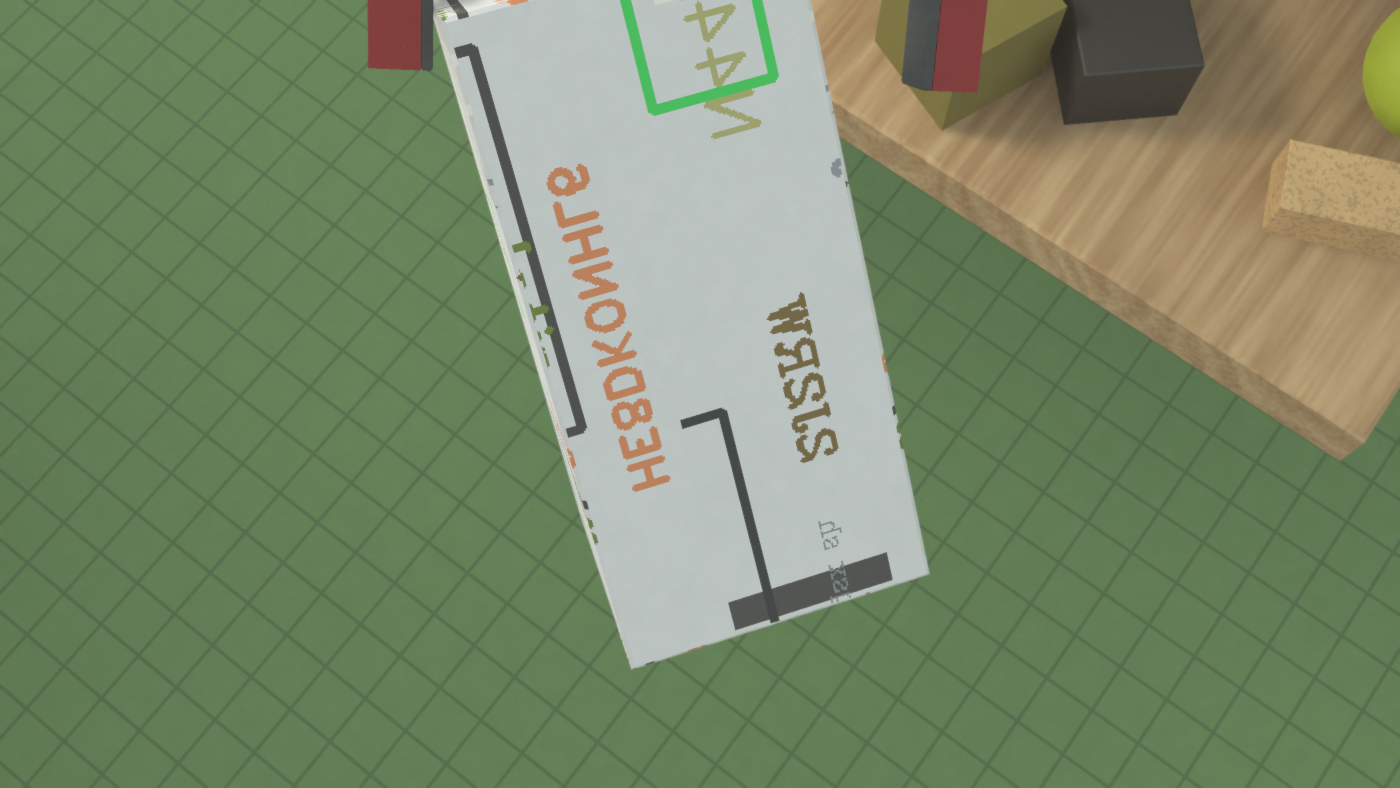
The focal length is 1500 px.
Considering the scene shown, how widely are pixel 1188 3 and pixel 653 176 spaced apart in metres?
0.442

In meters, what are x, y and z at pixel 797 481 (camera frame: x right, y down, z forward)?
(0.019, 0.017, 0.284)

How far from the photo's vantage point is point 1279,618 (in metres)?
1.363

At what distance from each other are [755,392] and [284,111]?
4.524 ft

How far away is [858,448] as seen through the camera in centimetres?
28.5

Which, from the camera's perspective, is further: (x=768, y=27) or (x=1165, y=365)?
(x=1165, y=365)

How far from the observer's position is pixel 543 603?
1.379m

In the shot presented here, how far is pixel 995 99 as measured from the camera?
66.0 cm

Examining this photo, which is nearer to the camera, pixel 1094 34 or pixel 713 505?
pixel 713 505

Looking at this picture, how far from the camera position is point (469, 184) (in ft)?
4.986

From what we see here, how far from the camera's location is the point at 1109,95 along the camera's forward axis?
63.5 cm

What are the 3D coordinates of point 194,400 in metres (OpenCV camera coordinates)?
(-0.489, 0.006, 1.449)

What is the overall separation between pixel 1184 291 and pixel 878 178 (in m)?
0.901

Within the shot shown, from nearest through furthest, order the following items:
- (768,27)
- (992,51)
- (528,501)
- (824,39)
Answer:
(768,27)
(992,51)
(824,39)
(528,501)

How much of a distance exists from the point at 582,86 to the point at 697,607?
101mm

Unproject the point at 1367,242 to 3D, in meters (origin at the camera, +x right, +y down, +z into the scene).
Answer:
(0.278, -0.063, 0.625)

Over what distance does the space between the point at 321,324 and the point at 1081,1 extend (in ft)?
3.290

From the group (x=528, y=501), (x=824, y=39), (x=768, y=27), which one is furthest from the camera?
(x=528, y=501)

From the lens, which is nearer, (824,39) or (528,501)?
(824,39)

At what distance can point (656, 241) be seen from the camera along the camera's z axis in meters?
0.264

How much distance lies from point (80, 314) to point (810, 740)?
2.699ft

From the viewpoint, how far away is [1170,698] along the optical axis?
52.79 inches

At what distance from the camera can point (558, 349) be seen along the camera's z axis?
0.876 ft
